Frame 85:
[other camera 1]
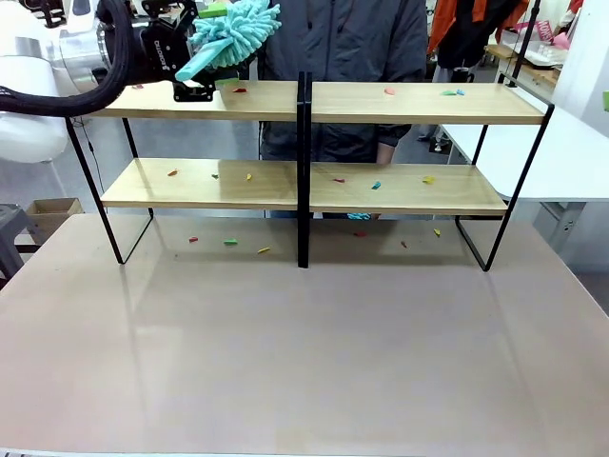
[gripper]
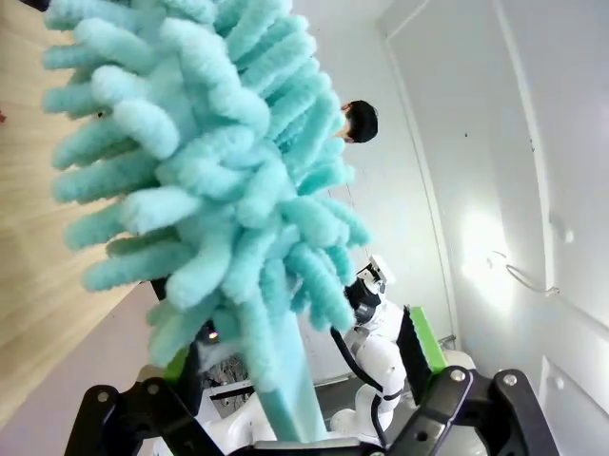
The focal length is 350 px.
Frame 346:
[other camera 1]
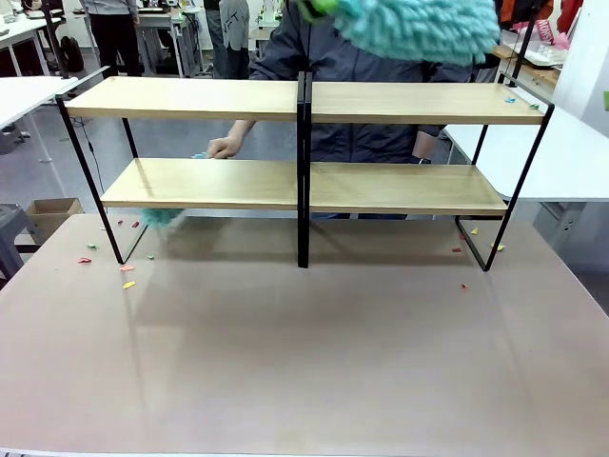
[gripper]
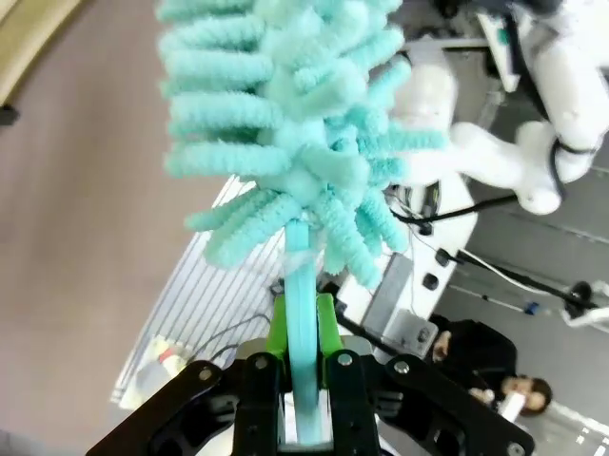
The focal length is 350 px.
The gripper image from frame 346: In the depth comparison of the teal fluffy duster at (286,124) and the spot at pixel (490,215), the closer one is the teal fluffy duster at (286,124).
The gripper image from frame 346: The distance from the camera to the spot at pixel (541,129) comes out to 2 ft.
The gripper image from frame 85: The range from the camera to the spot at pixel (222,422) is 3 ft.
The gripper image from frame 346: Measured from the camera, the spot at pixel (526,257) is 8 ft away.
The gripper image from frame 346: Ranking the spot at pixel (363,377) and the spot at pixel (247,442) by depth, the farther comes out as the spot at pixel (363,377).
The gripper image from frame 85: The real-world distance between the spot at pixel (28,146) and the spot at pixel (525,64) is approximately 8 ft.
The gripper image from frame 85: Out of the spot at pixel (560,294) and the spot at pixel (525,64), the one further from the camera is the spot at pixel (560,294).
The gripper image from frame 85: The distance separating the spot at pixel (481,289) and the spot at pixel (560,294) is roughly 4 ft.
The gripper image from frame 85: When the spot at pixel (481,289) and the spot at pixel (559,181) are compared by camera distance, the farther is the spot at pixel (481,289).
